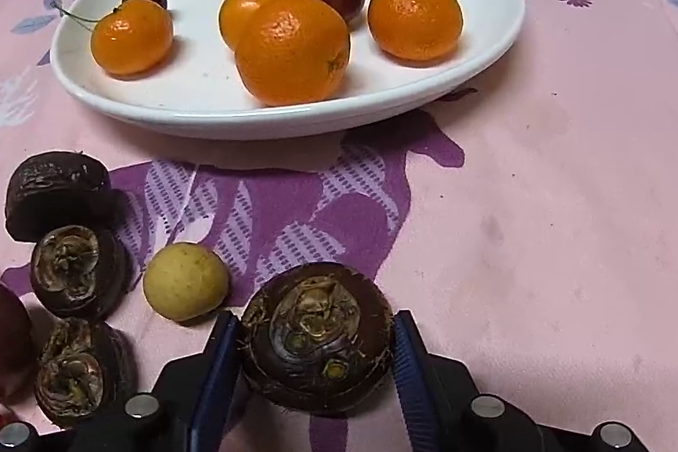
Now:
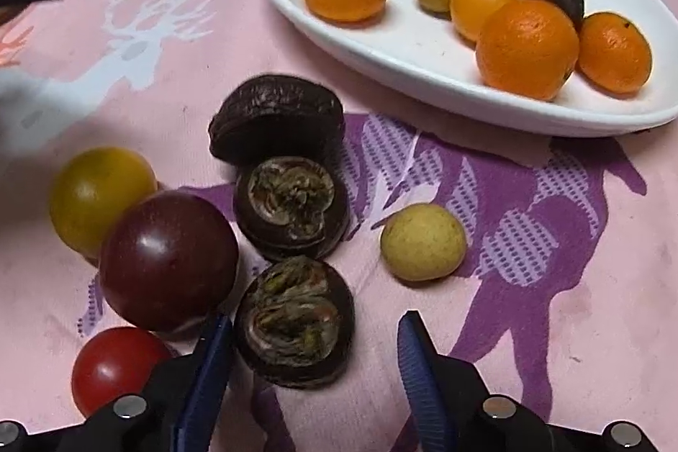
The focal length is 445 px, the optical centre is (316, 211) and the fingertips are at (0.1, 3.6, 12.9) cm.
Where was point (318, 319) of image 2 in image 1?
[84, 373]
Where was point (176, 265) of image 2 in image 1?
out of view
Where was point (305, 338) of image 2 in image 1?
[75, 391]
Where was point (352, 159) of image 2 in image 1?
[136, 210]
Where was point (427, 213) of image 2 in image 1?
[171, 255]
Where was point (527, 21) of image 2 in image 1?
[271, 24]
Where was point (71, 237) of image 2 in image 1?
out of view
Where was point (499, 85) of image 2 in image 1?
[262, 98]
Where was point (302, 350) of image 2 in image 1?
[77, 402]
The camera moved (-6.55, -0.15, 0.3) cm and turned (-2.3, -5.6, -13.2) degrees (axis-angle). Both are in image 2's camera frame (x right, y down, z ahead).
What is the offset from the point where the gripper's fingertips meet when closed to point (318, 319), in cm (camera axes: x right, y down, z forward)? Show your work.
In image 1: (84, 373)
Lens distortion: too large to triangulate
Estimated depth ≈ 11.5 cm
Right of the camera = (x - centre x) * depth / focal length = (318 - 316) * 11.5 / 445 = 0.1 cm
Down from the camera = (y - centre y) * depth / focal length = (319 - 211) * 11.5 / 445 = 2.8 cm
Offset = (right, down, depth) - fingertips = (0.1, 2.8, 11.5) - (0.1, 3.6, 12.9) = (0.0, -0.8, -1.4) cm
If I closed now, would that point be between the fingertips? maybe
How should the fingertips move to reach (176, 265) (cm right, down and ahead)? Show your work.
In image 1: out of view, so can't triangulate
Estimated depth ≈ 11.0 cm
Right of the camera ≈ -3.6 cm
Down from the camera ≈ 1.4 cm
Offset = (right, down, depth) - fingertips = (-3.6, 1.4, 11.0) - (0.1, 3.6, 12.9) = (-3.7, -2.2, -1.9) cm
If I closed now, would that point be between the fingertips? no
